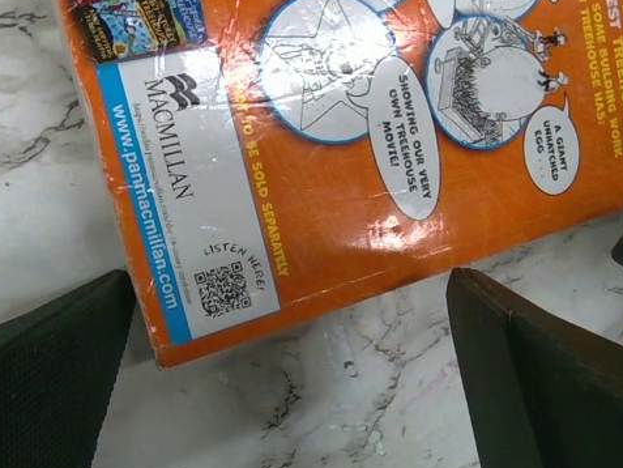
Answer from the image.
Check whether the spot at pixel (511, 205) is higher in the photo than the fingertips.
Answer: Yes.
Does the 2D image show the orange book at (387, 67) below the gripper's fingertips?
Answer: No.
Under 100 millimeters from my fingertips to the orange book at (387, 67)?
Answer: Yes.
